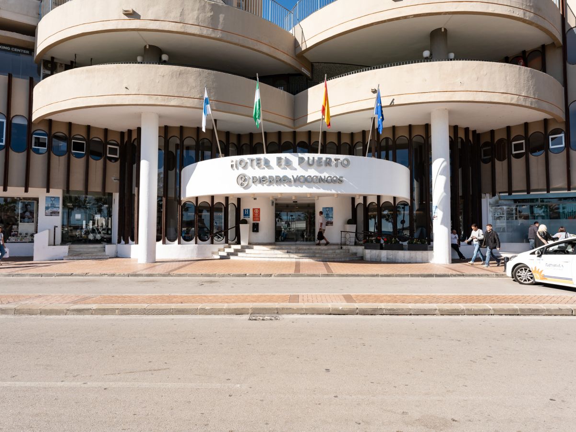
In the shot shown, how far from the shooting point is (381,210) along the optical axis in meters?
22.8

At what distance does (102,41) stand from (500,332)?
2168 centimetres

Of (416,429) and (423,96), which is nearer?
(416,429)

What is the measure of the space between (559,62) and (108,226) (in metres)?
26.5

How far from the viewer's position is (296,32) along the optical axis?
22.7 metres

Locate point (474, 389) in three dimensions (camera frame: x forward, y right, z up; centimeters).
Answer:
(432, 200, -186)

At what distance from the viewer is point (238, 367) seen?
5033mm

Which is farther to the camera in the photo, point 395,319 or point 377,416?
point 395,319

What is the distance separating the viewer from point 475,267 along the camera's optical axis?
1675 cm

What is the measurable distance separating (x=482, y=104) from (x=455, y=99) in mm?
1489

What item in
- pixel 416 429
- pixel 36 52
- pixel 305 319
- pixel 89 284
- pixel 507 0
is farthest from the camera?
pixel 36 52

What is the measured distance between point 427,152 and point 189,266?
14.1 metres

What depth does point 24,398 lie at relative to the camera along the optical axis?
4.15 metres

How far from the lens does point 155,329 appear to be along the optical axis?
696cm

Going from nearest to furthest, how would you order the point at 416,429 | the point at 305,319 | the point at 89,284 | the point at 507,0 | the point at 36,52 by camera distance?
the point at 416,429 → the point at 305,319 → the point at 89,284 → the point at 507,0 → the point at 36,52

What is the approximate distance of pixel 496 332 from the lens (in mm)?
6681

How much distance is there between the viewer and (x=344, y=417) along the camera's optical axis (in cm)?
372

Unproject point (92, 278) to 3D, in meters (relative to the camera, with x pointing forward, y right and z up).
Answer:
(14.46, -6.92, -2.20)

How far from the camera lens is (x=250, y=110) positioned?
2037cm

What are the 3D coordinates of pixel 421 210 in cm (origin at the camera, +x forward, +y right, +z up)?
(2207, 731, 30)

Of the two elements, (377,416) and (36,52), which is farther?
(36,52)

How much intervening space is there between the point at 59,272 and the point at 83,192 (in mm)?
10157

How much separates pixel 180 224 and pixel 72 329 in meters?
15.3
